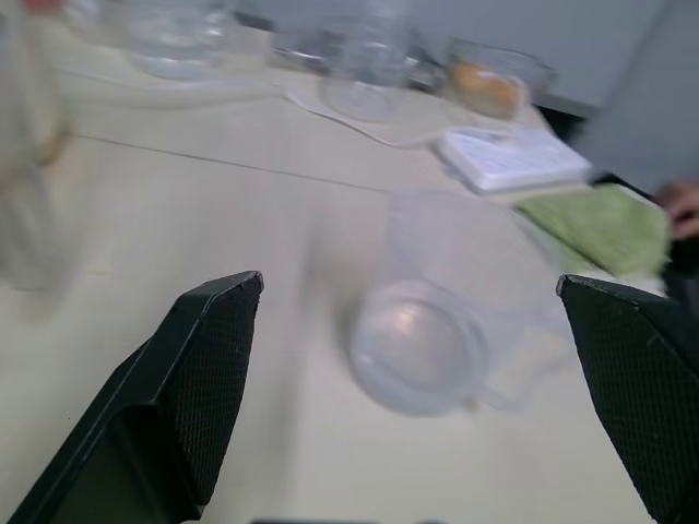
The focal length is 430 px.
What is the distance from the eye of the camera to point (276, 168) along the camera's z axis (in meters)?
0.406

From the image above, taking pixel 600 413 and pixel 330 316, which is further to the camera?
pixel 330 316

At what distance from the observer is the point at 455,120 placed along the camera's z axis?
582 millimetres

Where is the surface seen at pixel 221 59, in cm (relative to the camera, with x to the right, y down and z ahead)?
(-15.3, -25.1, 52.8)

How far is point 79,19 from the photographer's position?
0.499 meters

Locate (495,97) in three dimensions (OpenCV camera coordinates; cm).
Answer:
(21.3, -23.4, 60.7)

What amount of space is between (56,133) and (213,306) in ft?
1.221

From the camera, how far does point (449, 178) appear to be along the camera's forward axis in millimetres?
477

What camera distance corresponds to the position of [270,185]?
0.383 meters

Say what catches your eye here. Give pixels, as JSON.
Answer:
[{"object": "small clear container", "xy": [421, 344]}]

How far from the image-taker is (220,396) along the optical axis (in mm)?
75

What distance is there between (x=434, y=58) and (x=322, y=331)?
489mm

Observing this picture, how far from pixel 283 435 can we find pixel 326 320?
8.2 cm

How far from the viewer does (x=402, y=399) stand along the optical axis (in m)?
0.261

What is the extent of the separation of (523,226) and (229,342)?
0.417 m

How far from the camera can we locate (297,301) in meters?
0.294

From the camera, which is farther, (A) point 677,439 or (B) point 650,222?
(B) point 650,222

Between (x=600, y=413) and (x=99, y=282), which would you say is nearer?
(x=600, y=413)
